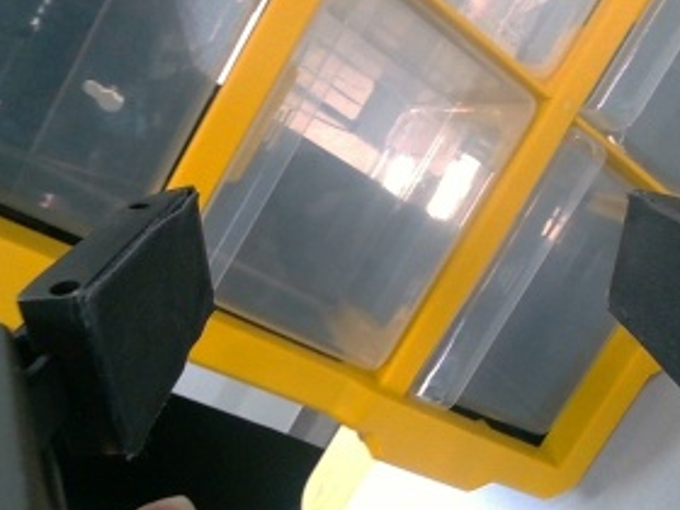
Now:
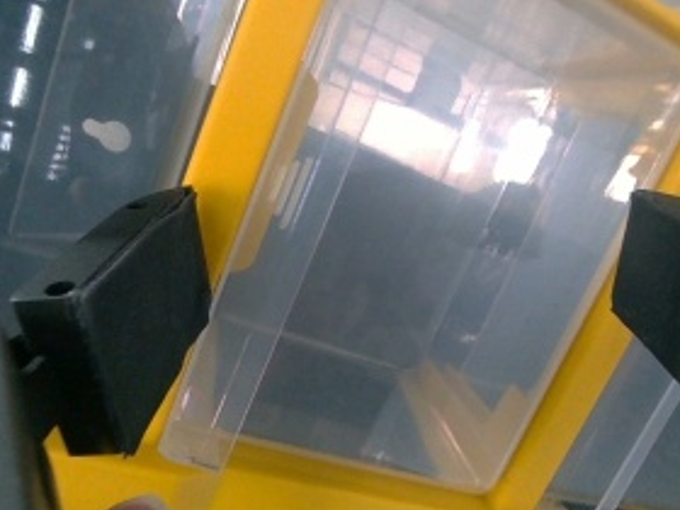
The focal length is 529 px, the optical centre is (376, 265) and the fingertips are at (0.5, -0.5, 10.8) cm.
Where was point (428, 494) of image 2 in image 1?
[336, 365]
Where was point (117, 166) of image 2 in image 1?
[107, 122]
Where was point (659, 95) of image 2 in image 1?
[510, 119]
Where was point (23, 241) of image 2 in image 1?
[42, 162]
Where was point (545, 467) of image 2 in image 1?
[413, 362]
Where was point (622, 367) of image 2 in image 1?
[463, 313]
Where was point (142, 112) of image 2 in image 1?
[137, 85]
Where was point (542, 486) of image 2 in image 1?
[411, 375]
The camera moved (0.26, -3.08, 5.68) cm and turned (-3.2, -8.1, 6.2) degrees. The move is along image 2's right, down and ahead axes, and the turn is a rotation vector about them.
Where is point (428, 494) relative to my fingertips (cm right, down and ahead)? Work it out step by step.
In image 1: (336, 365)
Lens distortion: small
Corrected for the turn = (336, 365) rotated by (3.2, 8.1, -6.2) degrees = (420, 334)
Parallax in y = 334 - 494 = -160 px
Pixels from centre = 334 - 265 = 69 px
Depth = (focal length * move down - pixels from centre * move ahead) / parallax = (529 * (-3.08) - 69 * 5.68) / (-160) = (-1629.32 - 391.92) / (-160) = -2021.24 / (-160) = 12.6 cm
Right of the camera = (x - centre x) * depth / focal length = (428 - 376) * 12.6 / 529 = 1.2 cm
Down from the camera = (y - centre y) * depth / focal length = (494 - 265) * 12.6 / 529 = 5.5 cm
From the fingertips = (right, down, depth) - fingertips = (1.2, 5.5, 12.6) - (0.5, -0.5, 10.8) = (0.7, 6.0, 1.8) cm
Between the fingers? no
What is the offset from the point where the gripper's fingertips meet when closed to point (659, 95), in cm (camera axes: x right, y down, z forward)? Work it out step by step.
In image 1: (510, 119)
Lens distortion: small
Corrected for the turn = (510, 119) rotated by (3.2, 8.1, -6.2) degrees = (577, 60)
Parallax in x = 577 - 659 = -82 px
Pixels from centre = 577 - 376 = 201 px
Depth = (focal length * move right - pixels from centre * move ahead) / parallax = (529 * 0.26 - 201 * 5.68) / (-82) = (137.54 - 1141.68) / (-82) = -1004.14 / (-82) = 12.2 cm
Right of the camera = (x - centre x) * depth / focal length = (659 - 376) * 12.2 / 529 = 6.5 cm
Down from the camera = (y - centre y) * depth / focal length = (95 - 265) * 12.2 / 529 = -3.9 cm
From the fingertips = (right, down, depth) - fingertips = (6.5, -3.9, 12.2) - (0.5, -0.5, 10.8) = (6.0, -3.4, 1.4) cm
Between the fingers? no
